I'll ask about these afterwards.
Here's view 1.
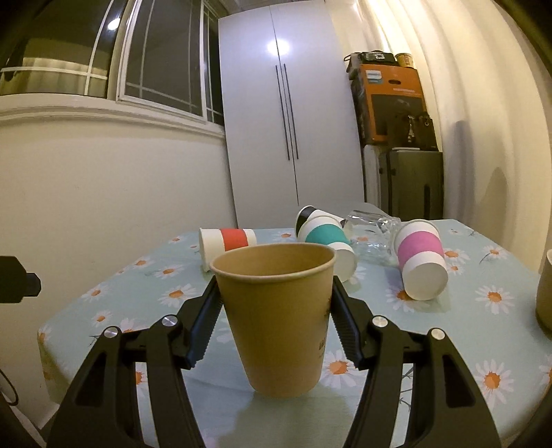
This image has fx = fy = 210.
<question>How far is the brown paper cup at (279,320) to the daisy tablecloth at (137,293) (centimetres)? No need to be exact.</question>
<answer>About 30 cm</answer>
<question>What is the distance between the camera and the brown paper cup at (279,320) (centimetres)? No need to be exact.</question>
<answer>About 8 cm</answer>
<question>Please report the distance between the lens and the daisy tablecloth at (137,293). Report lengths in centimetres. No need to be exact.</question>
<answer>About 28 cm</answer>
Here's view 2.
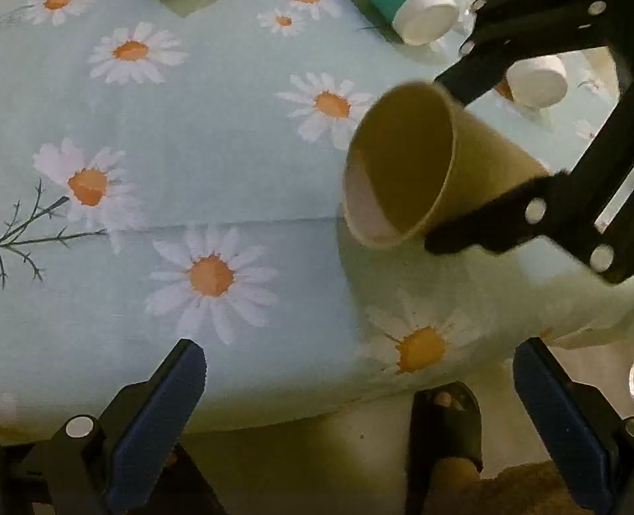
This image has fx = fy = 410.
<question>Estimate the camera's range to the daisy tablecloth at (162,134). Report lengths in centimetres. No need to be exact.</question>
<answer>About 19 cm</answer>
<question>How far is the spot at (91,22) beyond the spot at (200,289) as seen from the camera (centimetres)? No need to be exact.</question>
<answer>About 4 cm</answer>
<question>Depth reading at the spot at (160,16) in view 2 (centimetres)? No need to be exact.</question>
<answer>About 23 cm</answer>
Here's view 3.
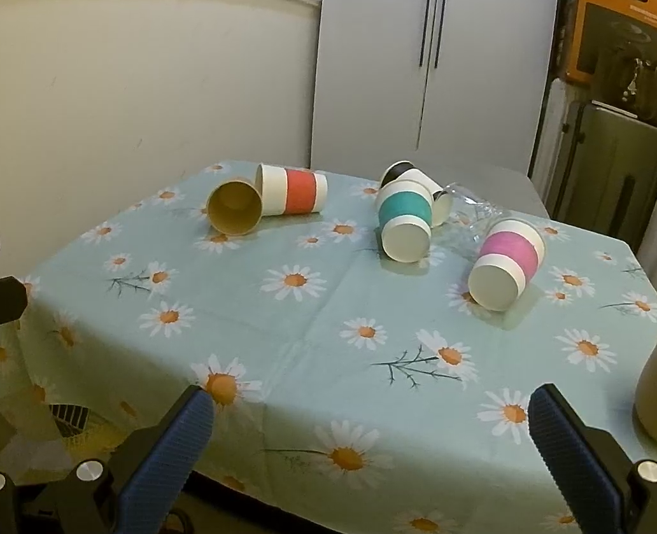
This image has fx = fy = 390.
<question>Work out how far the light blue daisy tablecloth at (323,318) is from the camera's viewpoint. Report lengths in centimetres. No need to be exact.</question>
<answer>About 35 cm</answer>
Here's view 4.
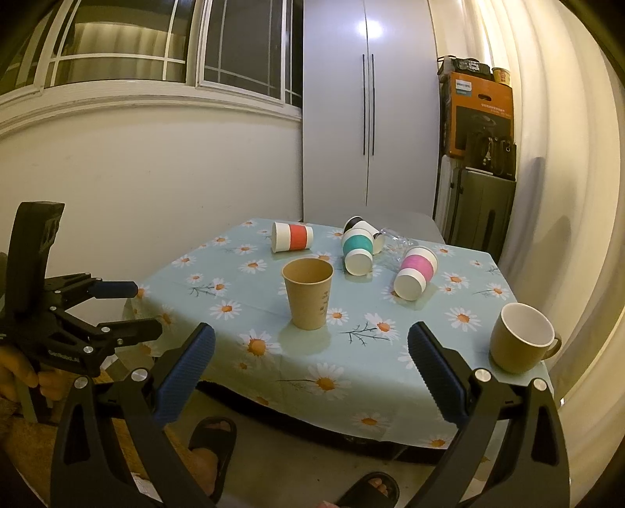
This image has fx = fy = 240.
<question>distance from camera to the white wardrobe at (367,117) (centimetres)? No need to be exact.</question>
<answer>About 141 cm</answer>
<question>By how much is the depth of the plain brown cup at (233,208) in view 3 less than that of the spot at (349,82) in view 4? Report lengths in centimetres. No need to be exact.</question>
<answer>86 cm</answer>
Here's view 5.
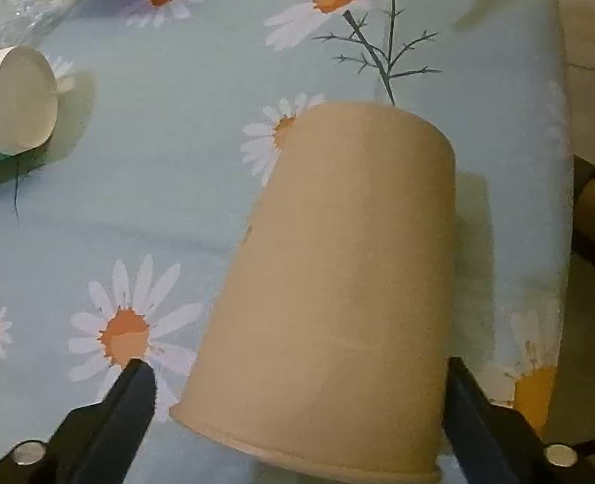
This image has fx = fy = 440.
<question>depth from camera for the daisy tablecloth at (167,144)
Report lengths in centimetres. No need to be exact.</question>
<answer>About 18 cm</answer>
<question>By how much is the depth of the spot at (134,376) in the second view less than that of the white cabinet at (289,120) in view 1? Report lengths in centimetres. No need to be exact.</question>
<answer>125 cm</answer>
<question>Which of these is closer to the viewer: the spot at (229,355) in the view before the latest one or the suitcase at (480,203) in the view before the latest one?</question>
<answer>The spot at (229,355) in the view before the latest one</answer>
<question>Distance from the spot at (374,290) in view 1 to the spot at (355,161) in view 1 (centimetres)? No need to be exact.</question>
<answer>About 136 cm</answer>
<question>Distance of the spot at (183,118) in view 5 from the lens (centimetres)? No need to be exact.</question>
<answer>About 18 cm</answer>
